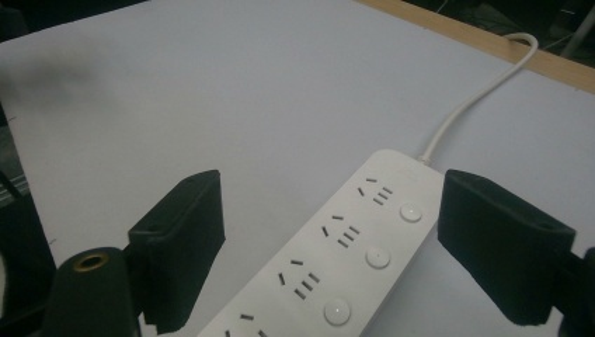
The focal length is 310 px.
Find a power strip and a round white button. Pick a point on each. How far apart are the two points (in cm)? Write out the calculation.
Power strip: at (316, 292), depth ≈ 17.9 cm
Round white button: at (337, 312), depth ≈ 16.9 cm
Difference in the image plane ≈ 1.3 cm
Depth difference = 17.9 − 16.9 = 1.0 cm
Total distance = √(difference in the image plane² + depth difference²) = √(1.3² + 1.0²) = 1.6 cm
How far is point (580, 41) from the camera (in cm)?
126.9
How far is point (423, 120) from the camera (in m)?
0.316
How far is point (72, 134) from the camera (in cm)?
32.1
